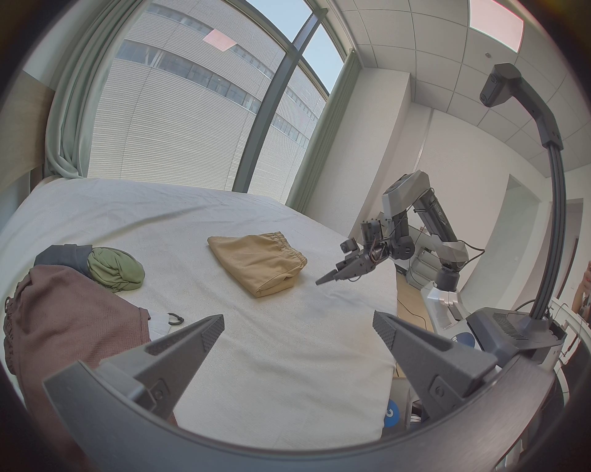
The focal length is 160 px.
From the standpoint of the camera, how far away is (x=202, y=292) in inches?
11.60

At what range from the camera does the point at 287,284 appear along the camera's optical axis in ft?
1.395

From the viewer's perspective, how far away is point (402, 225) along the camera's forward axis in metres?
0.374

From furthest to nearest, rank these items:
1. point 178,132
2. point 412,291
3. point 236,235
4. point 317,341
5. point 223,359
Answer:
1. point 412,291
2. point 178,132
3. point 236,235
4. point 317,341
5. point 223,359

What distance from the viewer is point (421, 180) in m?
0.341

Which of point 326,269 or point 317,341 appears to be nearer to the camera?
point 317,341

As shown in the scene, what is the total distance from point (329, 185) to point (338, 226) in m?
0.605

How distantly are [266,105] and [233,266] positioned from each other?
1618 millimetres

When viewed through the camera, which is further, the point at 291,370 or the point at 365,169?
the point at 365,169

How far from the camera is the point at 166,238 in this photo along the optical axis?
0.389 metres

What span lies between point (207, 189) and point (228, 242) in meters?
0.950

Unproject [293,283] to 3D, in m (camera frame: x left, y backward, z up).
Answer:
(0.003, -0.447, -0.135)

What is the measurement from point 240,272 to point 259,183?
5.024ft

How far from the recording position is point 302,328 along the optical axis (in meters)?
0.311

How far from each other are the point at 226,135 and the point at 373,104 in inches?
80.64

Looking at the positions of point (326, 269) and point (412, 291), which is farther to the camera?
point (412, 291)

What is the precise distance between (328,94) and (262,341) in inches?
109.40

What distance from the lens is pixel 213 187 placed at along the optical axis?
1.353 m

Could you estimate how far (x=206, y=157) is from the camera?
1165mm

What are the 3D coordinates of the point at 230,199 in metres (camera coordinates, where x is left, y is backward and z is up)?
(0.465, -1.085, 0.267)

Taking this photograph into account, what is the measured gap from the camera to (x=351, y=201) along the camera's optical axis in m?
2.105

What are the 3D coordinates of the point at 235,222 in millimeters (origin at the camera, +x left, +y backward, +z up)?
(273, -711, 65)

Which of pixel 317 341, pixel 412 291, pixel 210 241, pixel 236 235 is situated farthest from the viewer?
pixel 412 291
